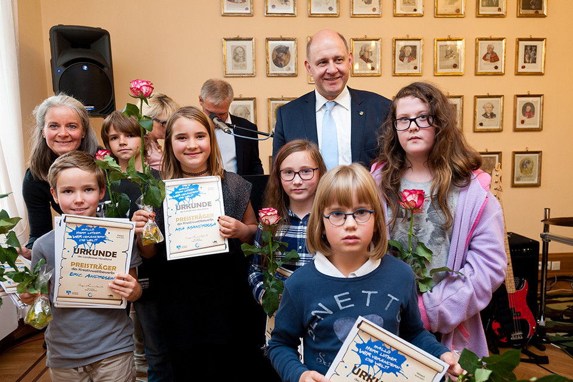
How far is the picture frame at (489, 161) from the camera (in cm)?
470.3
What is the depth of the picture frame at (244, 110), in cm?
444.9
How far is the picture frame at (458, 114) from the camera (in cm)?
460.9
